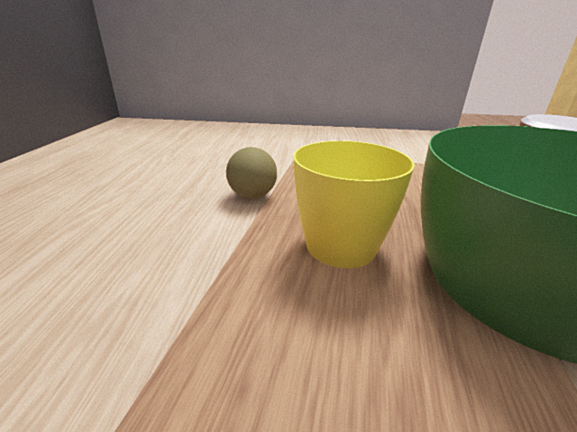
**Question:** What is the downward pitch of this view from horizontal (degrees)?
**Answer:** Roughly 30°

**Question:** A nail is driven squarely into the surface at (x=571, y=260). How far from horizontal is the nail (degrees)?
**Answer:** Roughly 4°

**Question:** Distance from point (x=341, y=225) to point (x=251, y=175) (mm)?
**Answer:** Roughly 149 millimeters

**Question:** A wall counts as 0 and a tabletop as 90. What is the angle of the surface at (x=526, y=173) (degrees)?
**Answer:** Roughly 11°

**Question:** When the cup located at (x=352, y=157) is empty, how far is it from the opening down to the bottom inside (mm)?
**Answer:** Roughly 87 millimeters

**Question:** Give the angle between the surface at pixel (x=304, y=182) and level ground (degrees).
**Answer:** Roughly 86°

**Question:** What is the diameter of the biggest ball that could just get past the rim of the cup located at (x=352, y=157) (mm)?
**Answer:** Roughly 97 millimeters

